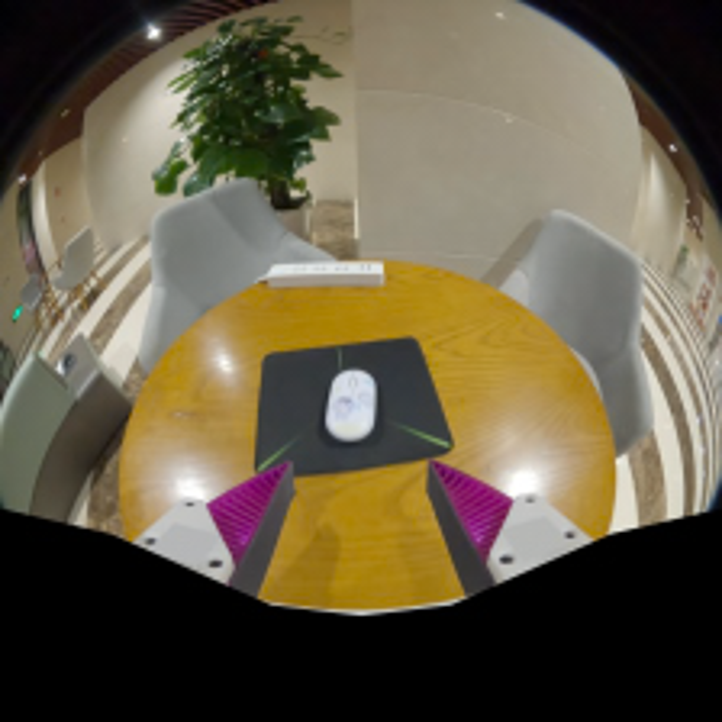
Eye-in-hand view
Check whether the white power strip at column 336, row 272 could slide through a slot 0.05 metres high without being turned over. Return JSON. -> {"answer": true}
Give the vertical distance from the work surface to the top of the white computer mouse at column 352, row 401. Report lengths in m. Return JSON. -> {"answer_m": 0.030}
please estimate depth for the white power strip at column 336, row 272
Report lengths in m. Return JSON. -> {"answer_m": 0.532}
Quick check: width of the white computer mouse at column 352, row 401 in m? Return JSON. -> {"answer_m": 0.055}
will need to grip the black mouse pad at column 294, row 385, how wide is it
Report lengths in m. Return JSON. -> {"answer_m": 0.242}
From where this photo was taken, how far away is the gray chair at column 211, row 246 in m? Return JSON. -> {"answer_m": 0.930}
